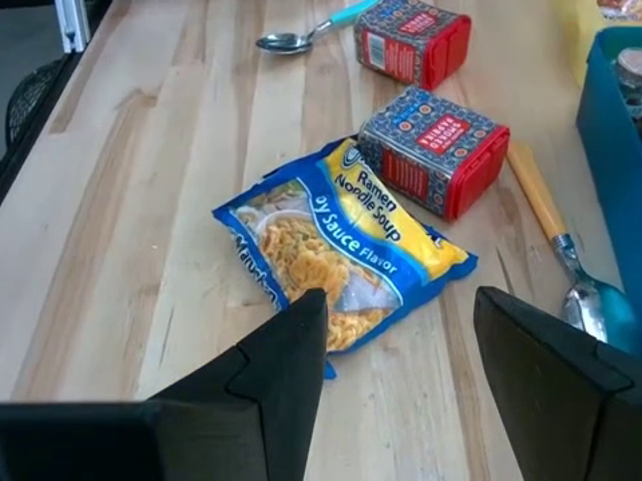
If a caption for this image read 'the packet located at (328, 235) is on the left, the yellow-handled spoon located at (599, 313) is on the right', would the caption contain an error?
no
To push the yellow-handled spoon located at (599, 313) toward the packet located at (328, 235), which side of the yellow-handled spoon located at (599, 313) does my hand go on, right or left, from the camera's view?
right
